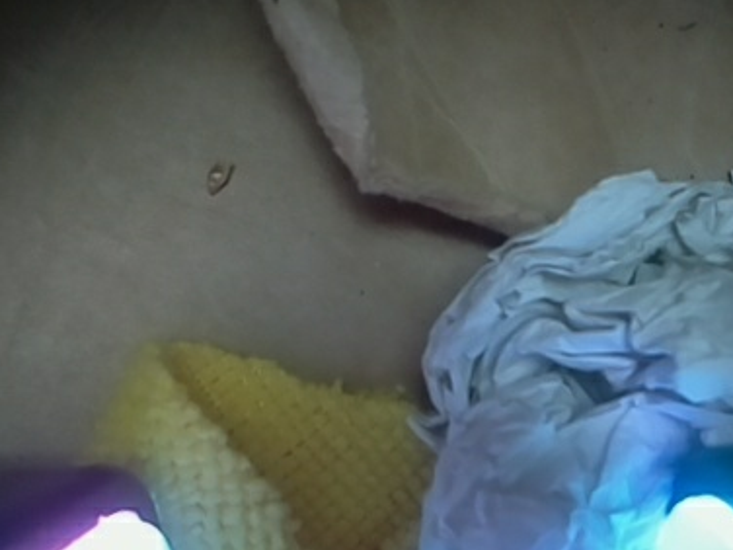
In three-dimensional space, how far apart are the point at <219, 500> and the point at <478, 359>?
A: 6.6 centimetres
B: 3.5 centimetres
B: 3.5 centimetres
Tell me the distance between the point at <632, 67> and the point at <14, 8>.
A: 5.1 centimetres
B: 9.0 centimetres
B: 9.0 centimetres
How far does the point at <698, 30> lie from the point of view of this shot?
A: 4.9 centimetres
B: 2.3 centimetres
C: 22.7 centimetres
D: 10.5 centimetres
D: 10.5 centimetres
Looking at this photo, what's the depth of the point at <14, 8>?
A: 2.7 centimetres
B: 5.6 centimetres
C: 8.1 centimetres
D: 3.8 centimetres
C: 8.1 centimetres
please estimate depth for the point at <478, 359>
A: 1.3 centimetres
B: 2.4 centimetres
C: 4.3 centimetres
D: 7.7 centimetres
D: 7.7 centimetres
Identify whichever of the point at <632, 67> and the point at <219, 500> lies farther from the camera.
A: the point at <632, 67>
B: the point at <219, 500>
A: the point at <632, 67>
